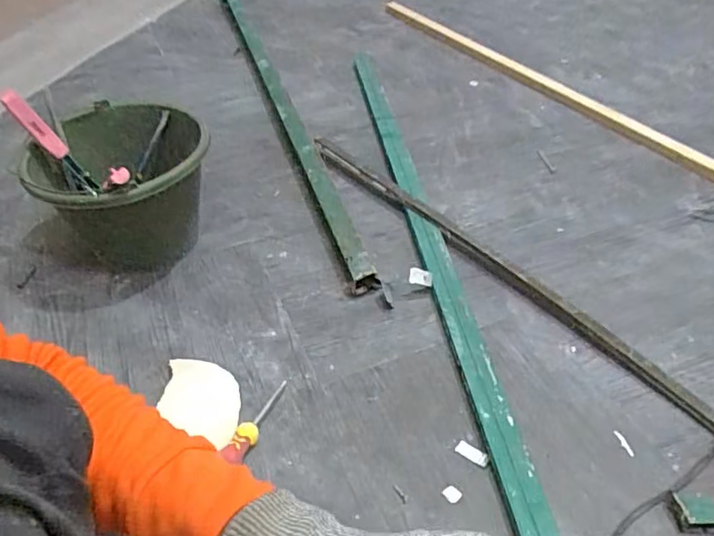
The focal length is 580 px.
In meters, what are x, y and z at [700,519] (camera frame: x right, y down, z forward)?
(0.339, 0.249, 0.567)

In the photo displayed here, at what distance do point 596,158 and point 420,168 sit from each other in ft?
1.01

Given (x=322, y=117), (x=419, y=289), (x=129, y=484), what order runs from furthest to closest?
(x=322, y=117), (x=419, y=289), (x=129, y=484)

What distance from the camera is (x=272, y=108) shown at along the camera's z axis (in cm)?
121.4

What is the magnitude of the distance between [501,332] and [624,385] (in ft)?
0.52

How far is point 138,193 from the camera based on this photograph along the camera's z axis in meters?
0.73

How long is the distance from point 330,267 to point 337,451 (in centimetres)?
29.6

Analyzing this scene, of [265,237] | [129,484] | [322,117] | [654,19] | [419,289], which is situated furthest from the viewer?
[654,19]

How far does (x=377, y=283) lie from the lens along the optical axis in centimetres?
81.4

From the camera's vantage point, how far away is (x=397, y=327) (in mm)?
777

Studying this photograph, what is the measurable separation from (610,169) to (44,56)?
4.727 ft

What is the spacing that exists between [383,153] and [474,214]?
0.789 ft

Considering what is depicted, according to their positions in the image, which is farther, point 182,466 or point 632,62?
point 632,62

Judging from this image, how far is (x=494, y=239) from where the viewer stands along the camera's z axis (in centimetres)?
90.0

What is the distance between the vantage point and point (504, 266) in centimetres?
82.0

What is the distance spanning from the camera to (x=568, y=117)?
1.16m

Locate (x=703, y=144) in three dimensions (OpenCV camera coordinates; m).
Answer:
(0.613, -0.217, 1.065)

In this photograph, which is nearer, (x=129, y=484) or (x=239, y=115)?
(x=129, y=484)

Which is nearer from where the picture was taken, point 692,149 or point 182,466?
point 182,466

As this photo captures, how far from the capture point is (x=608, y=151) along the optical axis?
3.480ft

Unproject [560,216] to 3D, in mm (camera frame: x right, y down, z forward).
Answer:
(321, -80, 941)

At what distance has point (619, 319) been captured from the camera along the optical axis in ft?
2.52

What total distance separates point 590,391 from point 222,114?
93.4cm
